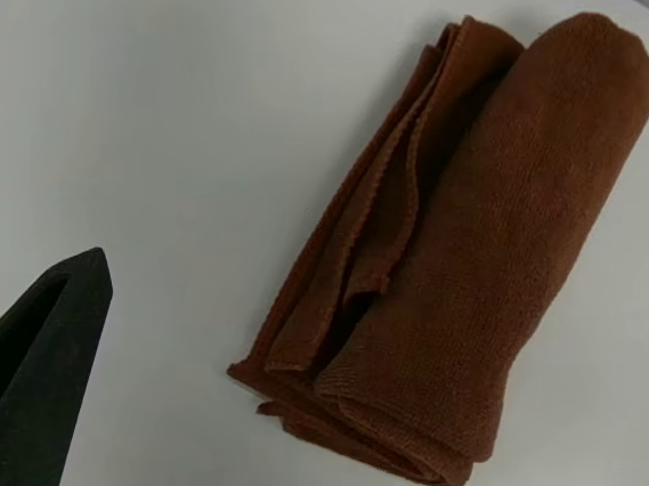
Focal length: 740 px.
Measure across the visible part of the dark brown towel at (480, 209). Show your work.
Physical size ≈ 17.1 cm
Edge pixels: (336, 451), (598, 15)
Size in pixels = √((598 - 336)² + (451 - 15)²) = 509 px
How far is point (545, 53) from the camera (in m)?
0.243
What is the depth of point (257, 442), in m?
0.261
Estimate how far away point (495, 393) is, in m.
0.221
